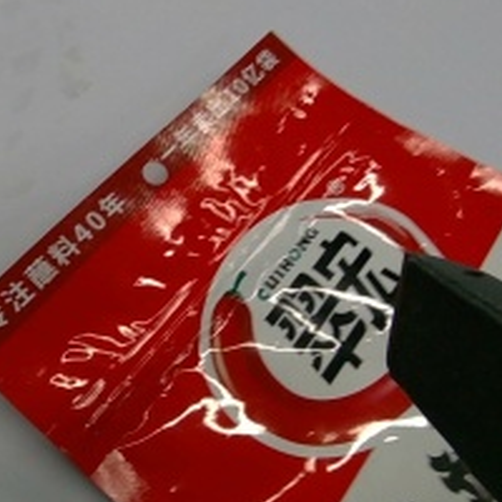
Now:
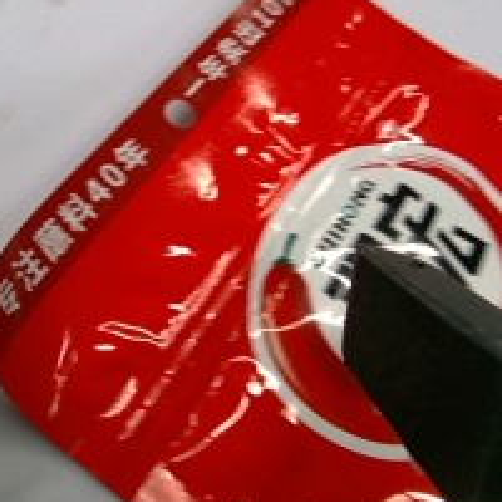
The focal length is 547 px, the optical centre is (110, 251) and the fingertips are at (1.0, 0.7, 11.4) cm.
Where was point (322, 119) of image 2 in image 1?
[277, 177]
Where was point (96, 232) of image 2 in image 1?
[78, 265]
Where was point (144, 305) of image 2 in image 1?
[113, 325]
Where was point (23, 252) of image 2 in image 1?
[14, 283]
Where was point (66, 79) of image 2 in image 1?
[73, 154]
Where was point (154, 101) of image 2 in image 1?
[134, 163]
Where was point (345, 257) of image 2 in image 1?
[284, 293]
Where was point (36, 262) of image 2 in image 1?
[25, 290]
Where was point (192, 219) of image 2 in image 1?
[158, 257]
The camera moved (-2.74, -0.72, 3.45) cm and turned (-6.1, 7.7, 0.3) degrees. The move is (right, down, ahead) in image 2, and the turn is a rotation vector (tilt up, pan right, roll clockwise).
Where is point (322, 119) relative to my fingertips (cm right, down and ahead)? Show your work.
Match in image 1: (277, 177)
Lens distortion: small
With the camera's turn undone = (277, 177) rotated by (6.1, -7.7, -0.3) degrees = (201, 119)
Parallax in x = 201 − 322 = -121 px
Pixels from centre = 201 − 110 = 91 px
Depth = (focal length × move right − pixels from centre × move ahead) ÷ parallax = (547 × (-2.74) − 91 × 3.45) ÷ (-121) = (-1498.78 − 313.95) ÷ (-121) = -1812.73 ÷ (-121) = 15.0 cm
Right of the camera = (x − centre x) × depth ÷ focal length = (322 − 110) × 15.0 ÷ 547 = 5.8 cm
Down from the camera = (y − centre y) × depth ÷ focal length = (119 − 251) × 15.0 ÷ 547 = -3.6 cm
From the fingertips = (right, down, depth) − fingertips = (5.8, -3.6, 15.0) − (1.0, 0.7, 11.4) = (4.8, -4.3, 3.6) cm
Is that point where the fingertips would close? no
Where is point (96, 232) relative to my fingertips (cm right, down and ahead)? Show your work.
Match in image 1: (78, 265)
Lens distortion: small
With the camera's turn undone = (78, 265) rotated by (6.1, -7.7, -0.3) degrees = (3, 207)
Parallax in x = 3 − 96 = -93 px
Pixels from centre = 3 − 110 = -107 px
Depth = (focal length × move right − pixels from centre × move ahead) ÷ parallax = (547 × (-2.74) − (-107) × 3.45) ÷ (-93) = (-1498.78 − (-369.15)) ÷ (-93) = -1129.63 ÷ (-93) = 12.1 cm
Right of the camera = (x − centre x) × depth ÷ focal length = (96 − 110) × 12.1 ÷ 547 = -0.3 cm
Down from the camera = (y − centre y) × depth ÷ focal length = (232 − 251) × 12.1 ÷ 547 = -0.4 cm
From the fingertips = (right, down, depth) − fingertips = (-0.3, -0.4, 12.1) − (1.0, 0.7, 11.4) = (-1.3, -1.1, 0.7) cm
Is that point where the fingertips would close? maybe
